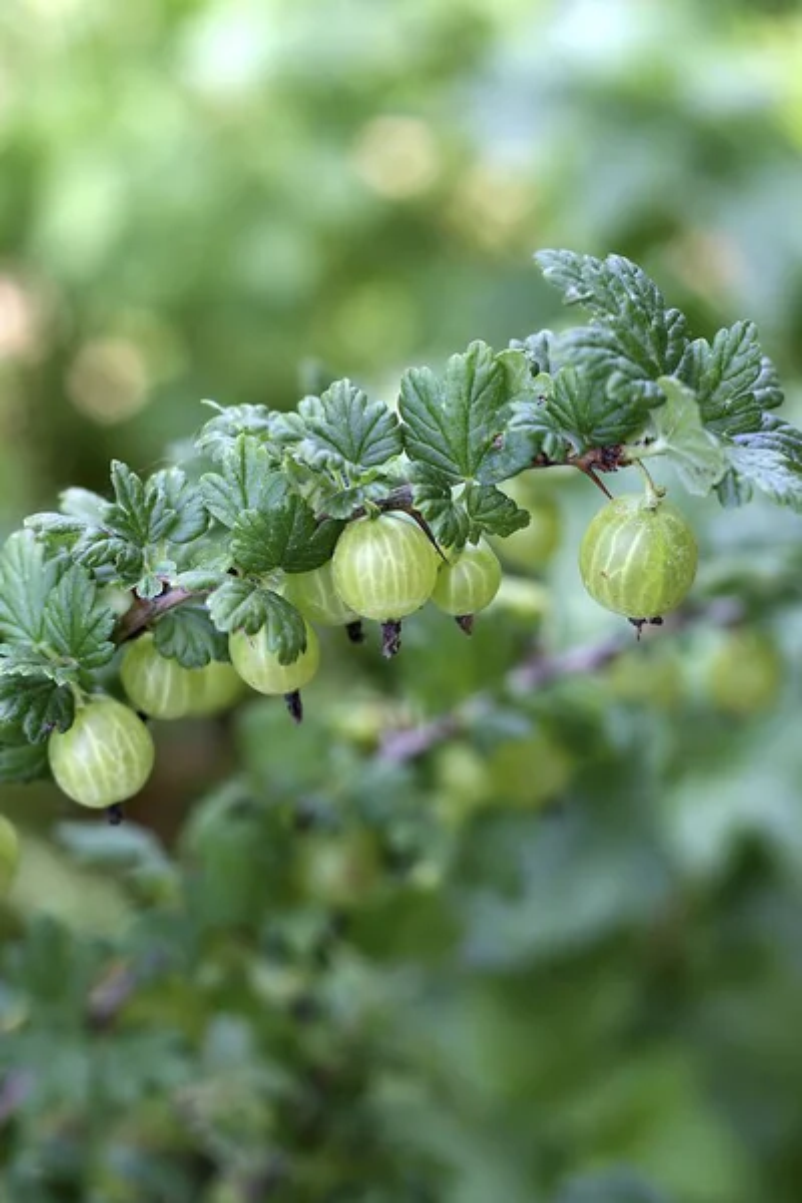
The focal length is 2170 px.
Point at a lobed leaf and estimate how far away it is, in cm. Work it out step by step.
Pixel: (349, 430)
Edge pixels: (299, 408), (402, 450)
Size in the image = sqrt((402 - 299)^2 + (450 - 408)^2) = 111 px
Physical size ≈ 1.5 cm
Distance from the camera = focal length * physical size / size in the image = 2170 * 1.5 / 111 = 29.3 cm
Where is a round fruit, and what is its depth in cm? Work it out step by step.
Pixel: (638, 556)
Edge pixels: (638, 494), (638, 616)
Size in the image = 616 - 494 = 122 px
Physical size ≈ 1.7 cm
Distance from the camera = focal length * physical size / size in the image = 2170 * 1.7 / 122 = 30.2 cm
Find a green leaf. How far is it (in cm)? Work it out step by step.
Pixel: (618, 315)
Edge pixels: (554, 251), (672, 371)
Size in the image = sqrt((672 - 554)^2 + (371 - 251)^2) = 168 px
Physical size ≈ 2.3 cm
Distance from the camera = focal length * physical size / size in the image = 2170 * 2.3 / 168 = 29.7 cm
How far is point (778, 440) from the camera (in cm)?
29.8
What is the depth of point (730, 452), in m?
0.293
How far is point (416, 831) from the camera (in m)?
0.446
